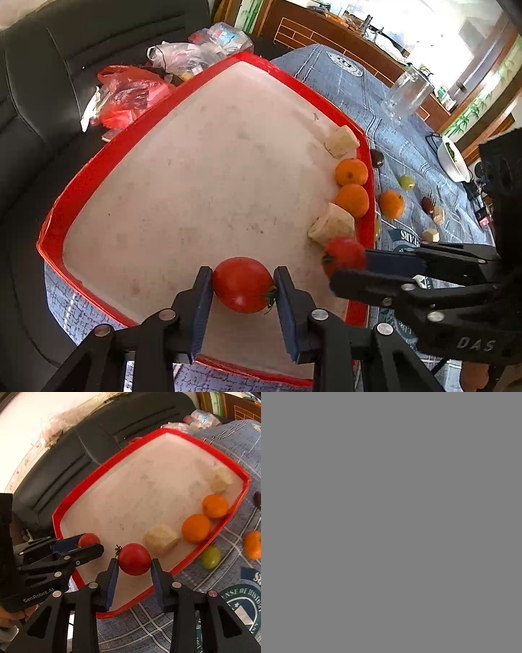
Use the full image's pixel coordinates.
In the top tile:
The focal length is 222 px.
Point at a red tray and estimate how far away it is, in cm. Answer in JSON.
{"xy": [74, 203], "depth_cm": 10.3}
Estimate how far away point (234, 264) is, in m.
0.110
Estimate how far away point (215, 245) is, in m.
0.143
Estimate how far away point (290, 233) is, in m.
0.169
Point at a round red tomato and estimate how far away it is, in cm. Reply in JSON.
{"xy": [242, 285], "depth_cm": 10.3}
